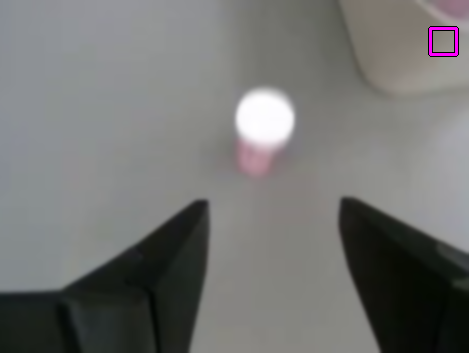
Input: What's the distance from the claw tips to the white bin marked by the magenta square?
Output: 4.7 in
